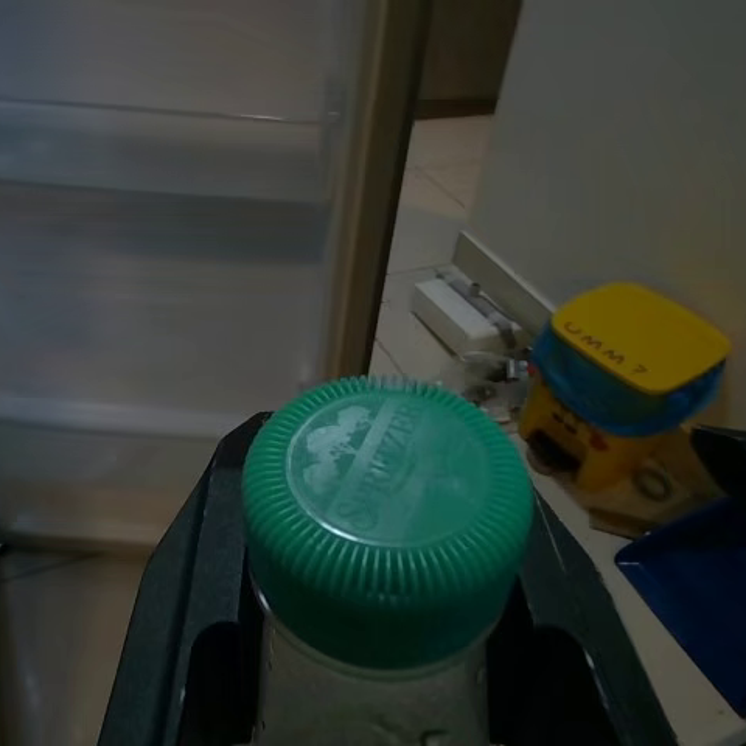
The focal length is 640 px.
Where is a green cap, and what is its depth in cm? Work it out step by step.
Location: (389, 498)
Opposite edges: (246, 522), (529, 522)
Span in pixels = 529 - 246 = 283 px
True span ≈ 2.9 cm
Depth = focal length · true span / span in pixels = 640 · 2.9 / 283 = 6.6 cm
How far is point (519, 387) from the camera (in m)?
1.341
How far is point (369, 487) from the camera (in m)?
0.064
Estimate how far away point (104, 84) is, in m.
0.501
